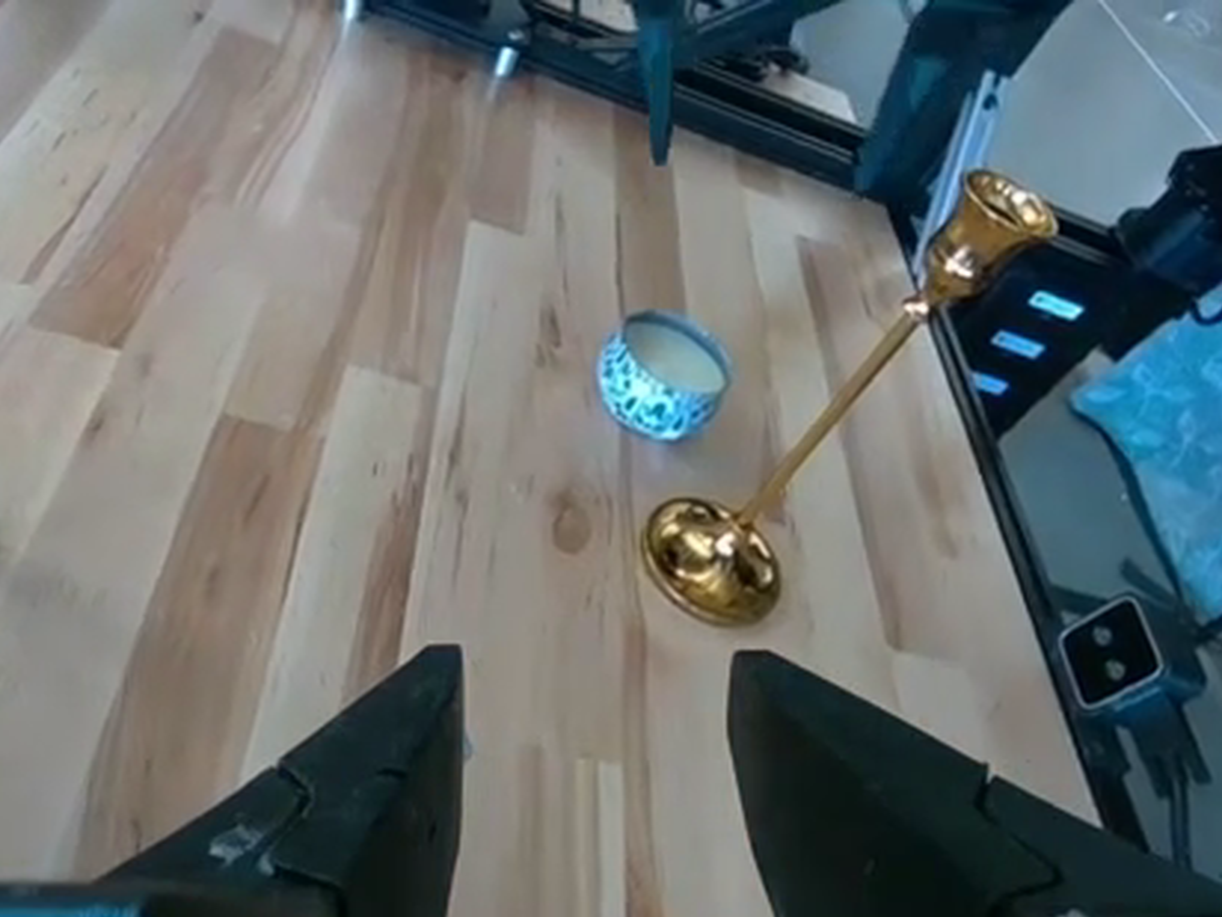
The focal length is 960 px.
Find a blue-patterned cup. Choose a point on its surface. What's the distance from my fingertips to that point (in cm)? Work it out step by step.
Where the fingertips would meet: pixel (602, 711), depth ≈ 11.0 cm
Blue-patterned cup: pixel (662, 357), depth ≈ 46.8 cm
Forward = object depth − fingertip depth = 46.8 − 11.0 = 35.8 cm
Right of the fingertips ≈ 6.3 cm
Down from the fingertips ≈ -11.0 cm
Distance = √(forward² + right² + down²) = √(35.8² + 6.3² + (-11.0)²) = 38.0 cm
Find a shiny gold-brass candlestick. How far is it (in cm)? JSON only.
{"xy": [707, 553], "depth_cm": 41.9}
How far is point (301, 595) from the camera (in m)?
0.35
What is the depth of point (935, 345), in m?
0.63
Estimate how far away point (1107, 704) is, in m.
0.43
